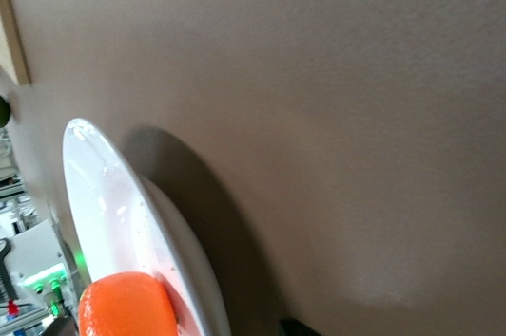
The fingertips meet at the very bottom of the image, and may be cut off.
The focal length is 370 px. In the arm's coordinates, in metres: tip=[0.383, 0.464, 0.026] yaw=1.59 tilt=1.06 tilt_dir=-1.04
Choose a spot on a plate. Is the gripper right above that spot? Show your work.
Plate: pixel (130, 228)
Where the gripper would land: (236, 299)
Offset right in the picture ≈ -0.108 m
Offset up in the picture ≈ -0.020 m (measured in the arm's xy plane; from this camera angle, the point appears above the landing spot)
Picture right, in the arm's axes = (cos(yaw), sin(yaw)) = (cos(1.59), sin(1.59)) = (-0.019, 1.000)
Picture up, in the arm's axes = (-sin(yaw), cos(yaw)) = (-1.000, -0.019)
Move = offset right * picture right + offset up * picture up = -0.108 * (-0.019, 1.000) + (-0.020) * (-1.000, -0.019) = (0.022, -0.108) m
Goal = tip + move = (0.383, 0.464) + (0.022, -0.108) = (0.405, 0.356) m
Length of the move = sqrt(0.022^2 + (-0.108)^2) = 0.110 m
Lined up (within 0.02 m)? 0.110 >= 0.02, so no
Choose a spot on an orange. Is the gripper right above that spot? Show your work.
Orange: pixel (128, 331)
Where the gripper would land: (236, 299)
Offset right in the picture ≈ -0.042 m
Offset up in the picture ≈ -0.038 m
Picture right, in the arm's axes = (cos(yaw), sin(yaw)) = (cos(1.59), sin(1.59)) = (-0.019, 1.000)
Picture up, in the arm's axes = (-sin(yaw), cos(yaw)) = (-1.000, -0.019)
Move = offset right * picture right + offset up * picture up = -0.042 * (-0.019, 1.000) + (-0.038) * (-1.000, -0.019) = (0.039, -0.041) m
Goal = tip + move = (0.383, 0.464) + (0.039, -0.041) = (0.422, 0.423) m
Length of the move = sqrt(0.039^2 + (-0.041)^2) = 0.057 m
Lined up (within 0.02 m)? 0.057 >= 0.02, so no
